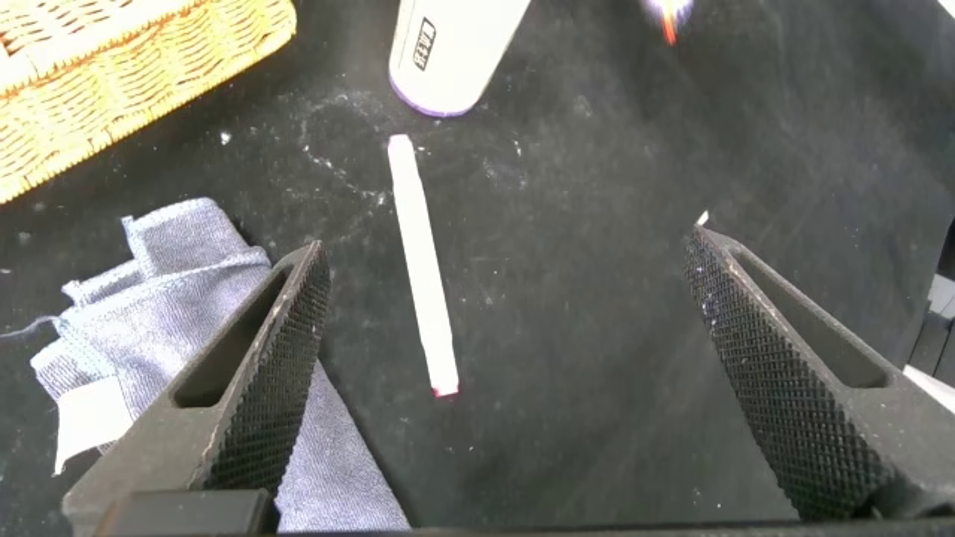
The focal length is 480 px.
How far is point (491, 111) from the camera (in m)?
0.325
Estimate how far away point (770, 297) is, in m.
0.092
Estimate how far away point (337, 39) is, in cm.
30.6
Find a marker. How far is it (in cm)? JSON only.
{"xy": [421, 267], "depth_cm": 27.1}
